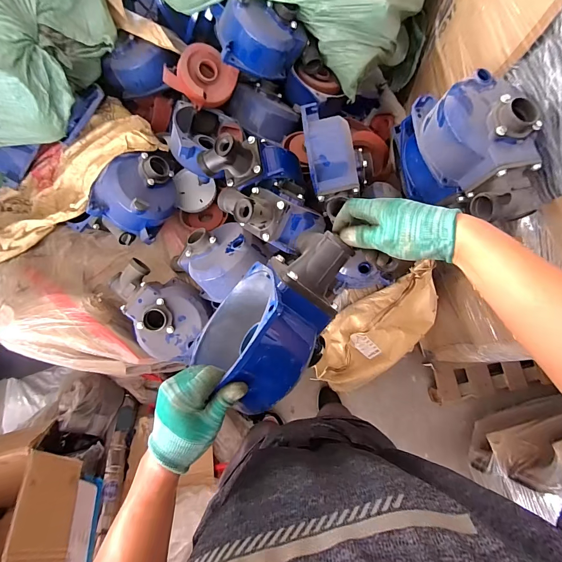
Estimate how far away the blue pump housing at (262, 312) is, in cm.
50.4
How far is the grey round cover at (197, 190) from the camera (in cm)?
96.2
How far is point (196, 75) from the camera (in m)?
0.845
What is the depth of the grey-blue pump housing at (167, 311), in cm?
84.2
